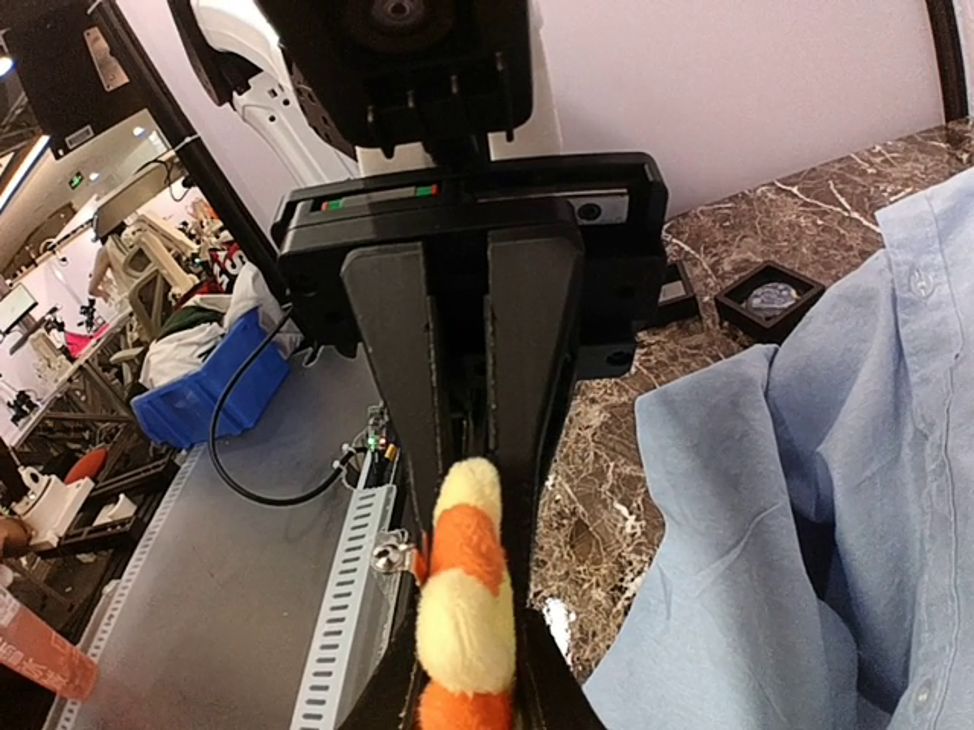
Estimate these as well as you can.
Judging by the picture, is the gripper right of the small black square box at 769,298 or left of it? left
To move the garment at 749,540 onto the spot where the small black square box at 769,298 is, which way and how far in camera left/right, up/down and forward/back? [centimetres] right by 12.5, up by 12.5, forward by 18.7
